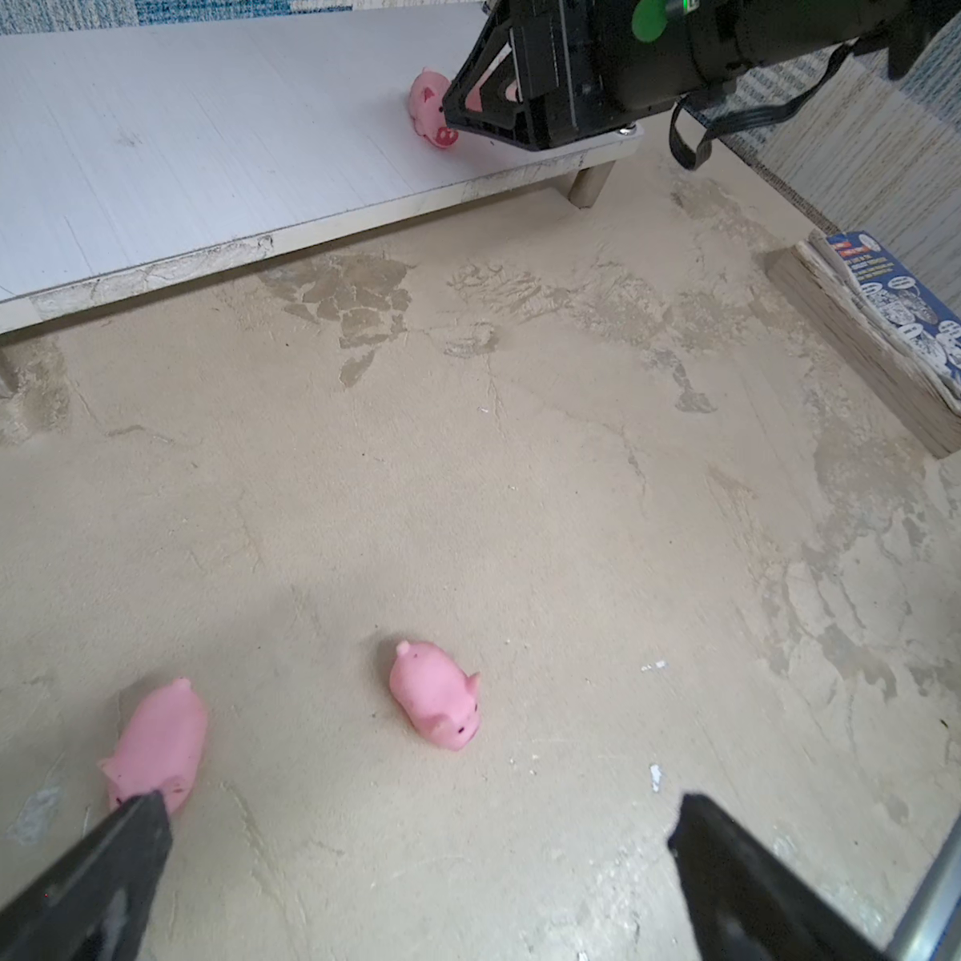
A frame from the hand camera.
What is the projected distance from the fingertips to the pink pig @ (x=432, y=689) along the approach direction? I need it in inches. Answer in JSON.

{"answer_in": 4.2}

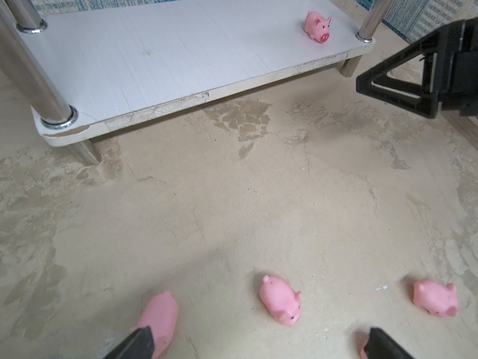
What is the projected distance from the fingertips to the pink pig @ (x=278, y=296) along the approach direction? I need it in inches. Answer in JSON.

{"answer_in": 3.5}

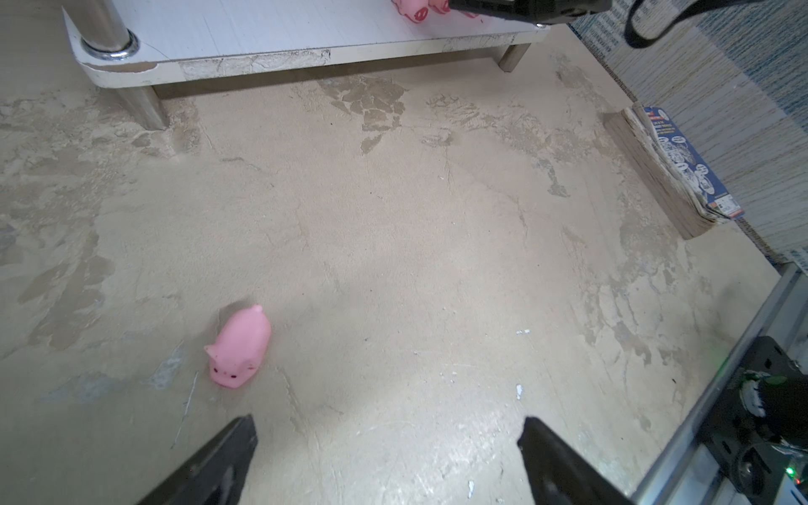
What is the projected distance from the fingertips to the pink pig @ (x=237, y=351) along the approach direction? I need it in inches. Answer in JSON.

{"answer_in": 2.7}

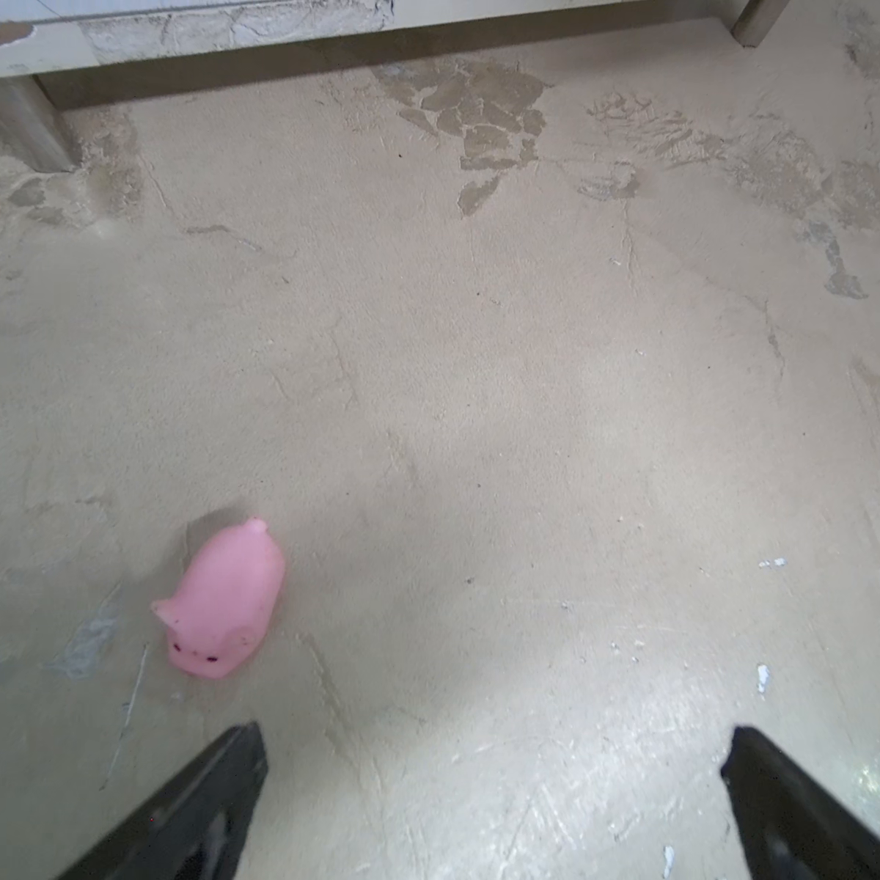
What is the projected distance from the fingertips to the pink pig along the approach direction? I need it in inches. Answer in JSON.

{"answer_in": 2.2}

